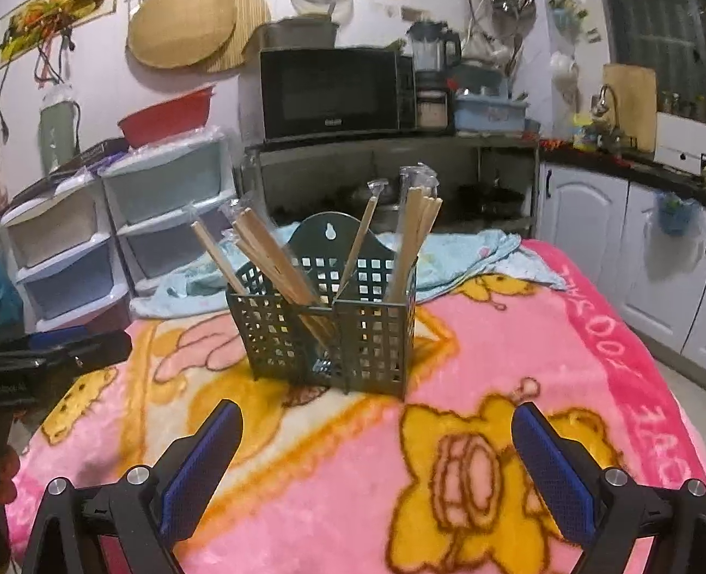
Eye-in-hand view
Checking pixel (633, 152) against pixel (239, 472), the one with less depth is pixel (239, 472).
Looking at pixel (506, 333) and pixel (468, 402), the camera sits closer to pixel (468, 402).
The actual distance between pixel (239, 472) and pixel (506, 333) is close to 13.3 inches.
